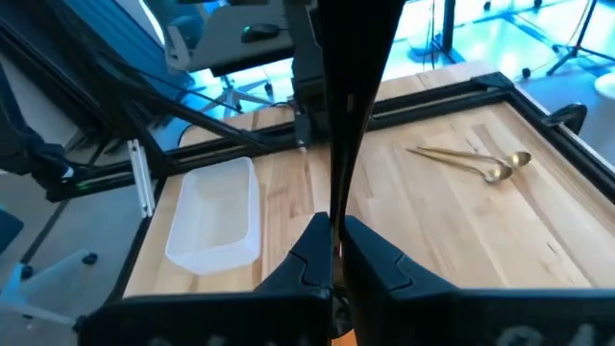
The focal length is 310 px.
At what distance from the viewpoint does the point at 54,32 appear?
0.461m

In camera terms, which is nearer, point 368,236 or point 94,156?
point 368,236

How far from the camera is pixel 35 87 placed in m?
2.387

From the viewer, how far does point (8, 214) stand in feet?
4.053

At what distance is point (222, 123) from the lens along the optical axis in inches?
24.19

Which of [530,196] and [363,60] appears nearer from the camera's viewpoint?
[363,60]

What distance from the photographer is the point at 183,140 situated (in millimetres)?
748

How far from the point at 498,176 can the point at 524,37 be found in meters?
2.573

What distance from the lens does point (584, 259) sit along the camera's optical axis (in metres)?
0.376

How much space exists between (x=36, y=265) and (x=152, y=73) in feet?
5.681

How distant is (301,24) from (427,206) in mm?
377

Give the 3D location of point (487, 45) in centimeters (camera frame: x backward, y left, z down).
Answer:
(-243.5, -137.4, -100.3)

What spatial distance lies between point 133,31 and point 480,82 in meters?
3.014

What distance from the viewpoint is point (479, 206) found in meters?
0.460

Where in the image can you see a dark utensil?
(351, 107)

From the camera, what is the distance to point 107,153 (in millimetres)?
2483

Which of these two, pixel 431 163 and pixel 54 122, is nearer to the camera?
pixel 431 163

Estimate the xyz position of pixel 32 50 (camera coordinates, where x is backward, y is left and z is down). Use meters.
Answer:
(-2.143, 1.959, -0.850)
